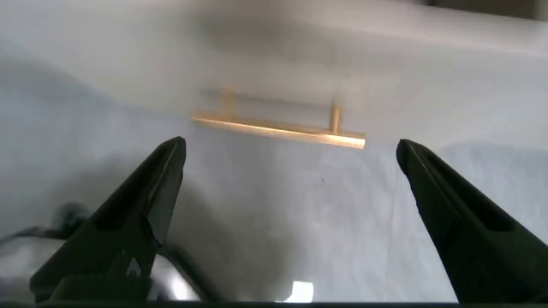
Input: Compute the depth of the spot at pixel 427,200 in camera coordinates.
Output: 0.100 metres
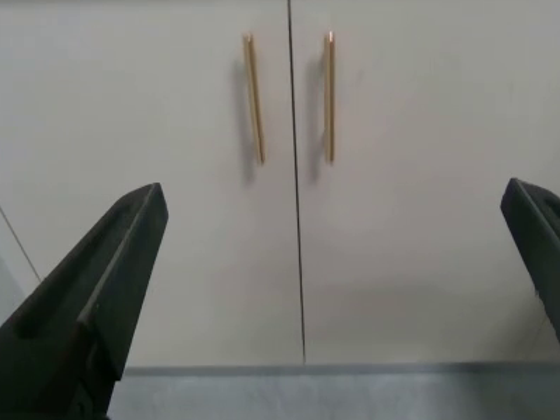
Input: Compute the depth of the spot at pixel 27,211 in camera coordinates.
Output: 0.628 metres
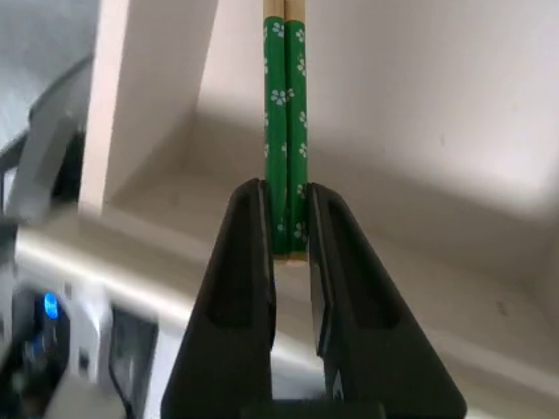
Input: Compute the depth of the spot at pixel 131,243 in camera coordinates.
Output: 0.282 metres
